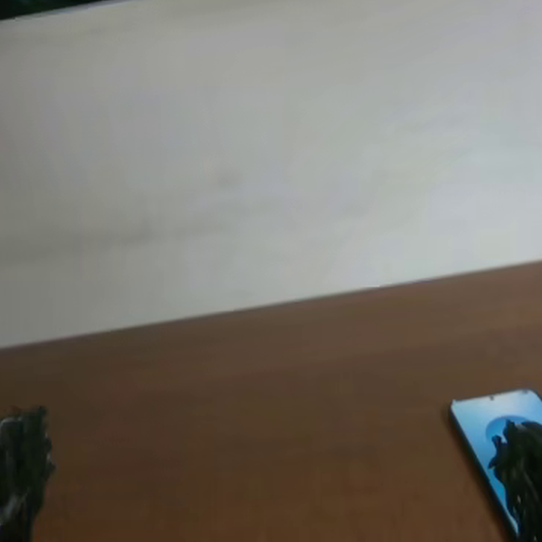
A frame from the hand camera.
Give the horizontal offset in the image from the fingertips to the phone. No need to be exact.
The arm's lateral step to align the jaws with the phone is 16 cm right.
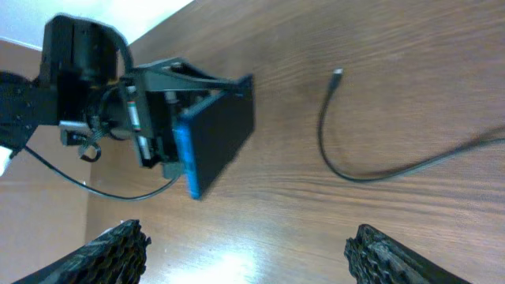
Give the horizontal offset in the image from the fingertips to the phone. No need to be exact.
The arm's lateral step to align the jaws with the phone is 3 cm left.
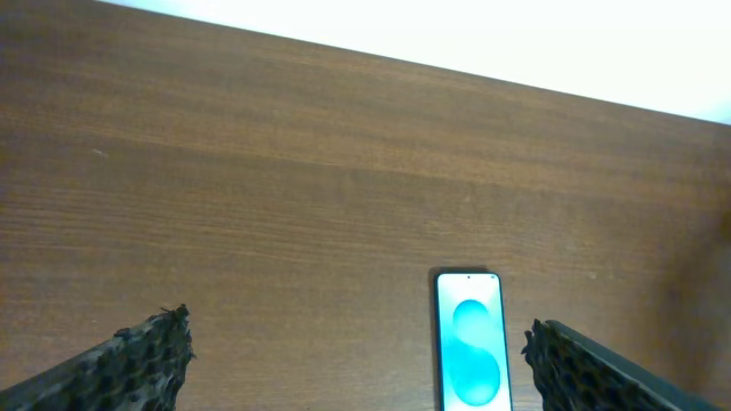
Give the horizontal offset in the image from the fingertips to the phone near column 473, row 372. No need to be exact.
The arm's lateral step to align the jaws with the phone is 11 cm right.
